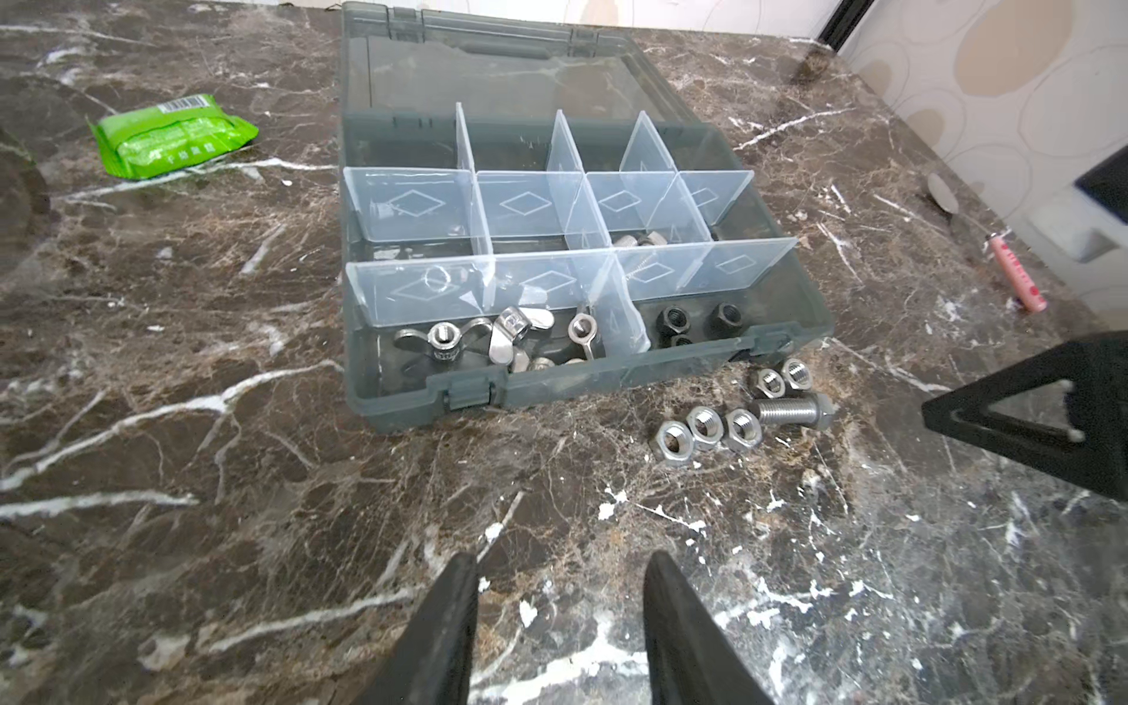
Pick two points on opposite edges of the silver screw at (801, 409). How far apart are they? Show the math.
Actual span ≈ 5.2 cm
Endpoints: (752, 405), (833, 412)
Span in the image = √((833 - 752)² + (412 - 405)²) = 81 px
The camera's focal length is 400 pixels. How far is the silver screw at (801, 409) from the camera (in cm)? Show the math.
Depth = focal length × actual span / span in the image = 400 × 5.2 / 81 = 25.7 cm
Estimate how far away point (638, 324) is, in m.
0.217
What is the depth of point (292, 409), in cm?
21.5
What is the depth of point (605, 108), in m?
0.406
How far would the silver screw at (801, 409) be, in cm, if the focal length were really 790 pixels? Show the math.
Depth = focal length × actual span / span in the image = 790 × 5.2 / 81 = 50.7 cm
